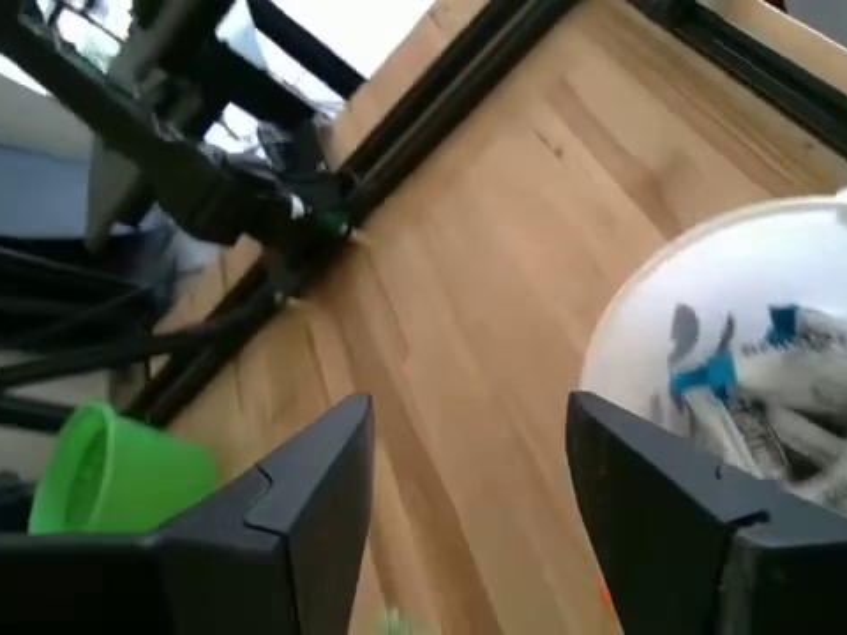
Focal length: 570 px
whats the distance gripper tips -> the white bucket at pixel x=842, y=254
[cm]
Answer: about 19.2 centimeters
